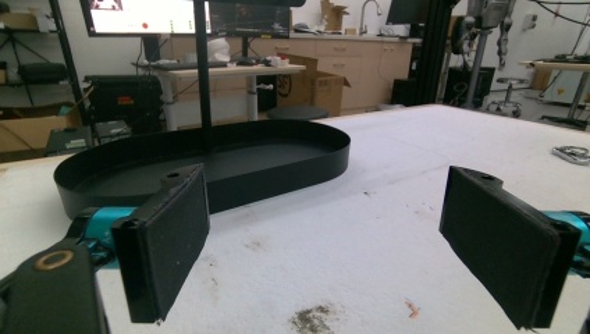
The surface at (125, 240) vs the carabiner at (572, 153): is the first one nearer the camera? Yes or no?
yes
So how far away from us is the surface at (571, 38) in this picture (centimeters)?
336.0
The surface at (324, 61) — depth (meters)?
2.862
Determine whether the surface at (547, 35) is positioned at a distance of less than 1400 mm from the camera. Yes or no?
no
